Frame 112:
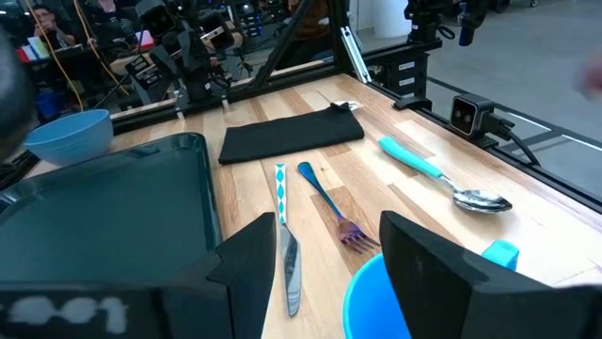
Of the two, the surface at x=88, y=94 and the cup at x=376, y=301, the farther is the surface at x=88, y=94.
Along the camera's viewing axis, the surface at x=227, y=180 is 17.6 inches out.
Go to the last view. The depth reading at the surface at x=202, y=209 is 15.3 inches.
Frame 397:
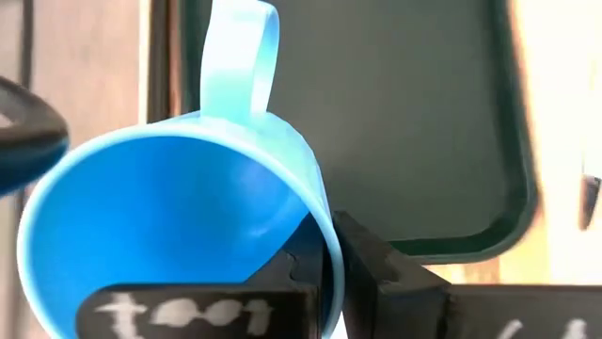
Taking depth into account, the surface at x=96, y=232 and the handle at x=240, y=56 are 2.9 inches apart.
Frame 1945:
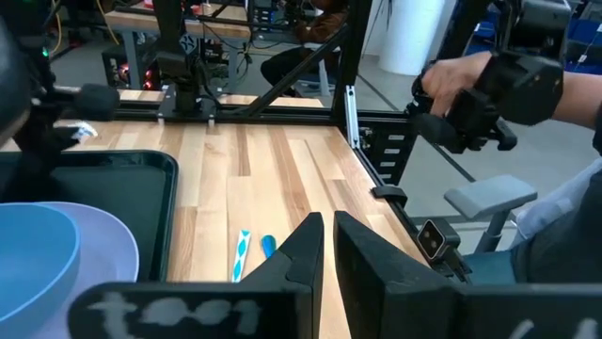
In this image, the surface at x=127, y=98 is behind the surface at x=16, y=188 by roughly 12.5 inches.
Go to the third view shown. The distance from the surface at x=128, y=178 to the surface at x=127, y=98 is 14.3 inches.
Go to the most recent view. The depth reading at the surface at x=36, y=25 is 12.5 inches.
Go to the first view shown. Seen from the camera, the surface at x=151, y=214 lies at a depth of 15.8 inches.
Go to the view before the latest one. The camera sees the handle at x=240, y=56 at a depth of 3.3 inches.
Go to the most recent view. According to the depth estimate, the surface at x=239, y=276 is 14.4 inches from the camera.
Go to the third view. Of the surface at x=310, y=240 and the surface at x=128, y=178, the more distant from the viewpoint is the surface at x=128, y=178.
